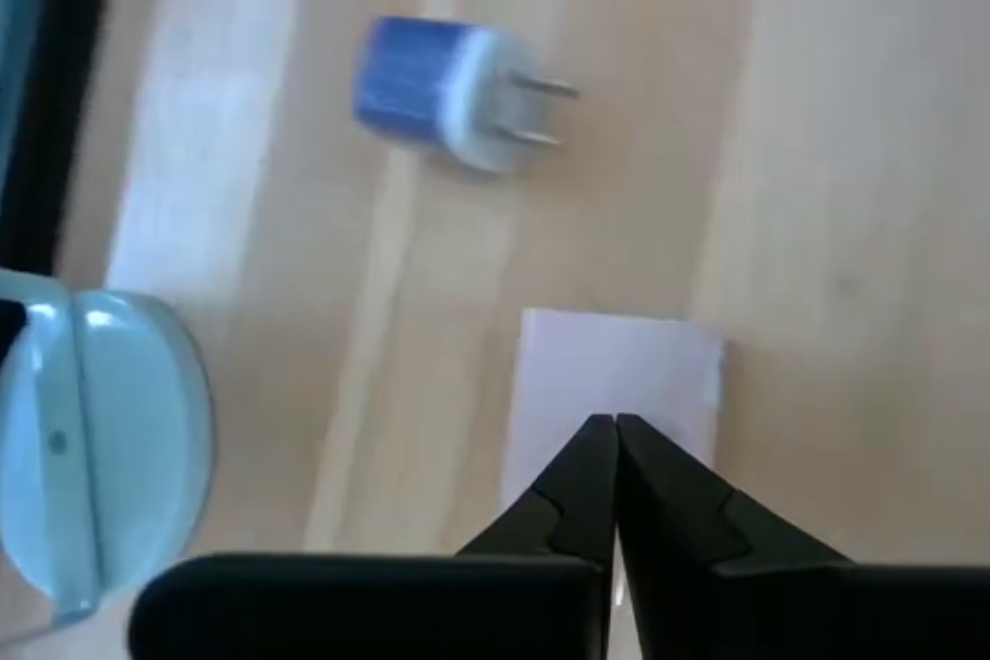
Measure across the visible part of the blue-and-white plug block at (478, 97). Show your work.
Real size: about 4.6 cm
Edges: (363, 49), (542, 124)
Size in pixels = sqrt((542 - 363)^2 + (124 - 49)^2) = 194 px
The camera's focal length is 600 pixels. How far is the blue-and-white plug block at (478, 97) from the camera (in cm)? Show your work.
Depth = focal length * real size / size in pixels = 600 * 4.6 / 194 = 14.2 cm
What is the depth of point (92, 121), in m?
0.222
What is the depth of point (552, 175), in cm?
15.0
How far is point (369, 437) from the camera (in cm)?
16.5
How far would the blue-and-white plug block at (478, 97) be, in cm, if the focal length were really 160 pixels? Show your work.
Depth = focal length * real size / size in pixels = 160 * 4.6 / 194 = 3.8 cm
